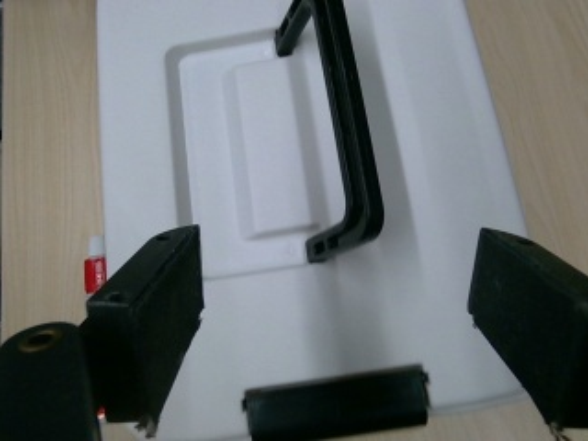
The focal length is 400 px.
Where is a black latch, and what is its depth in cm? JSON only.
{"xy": [335, 410], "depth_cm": 14.9}
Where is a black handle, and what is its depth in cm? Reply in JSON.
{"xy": [346, 138], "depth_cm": 13.2}
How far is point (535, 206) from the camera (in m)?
0.308
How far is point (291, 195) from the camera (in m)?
0.169
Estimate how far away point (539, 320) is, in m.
0.075
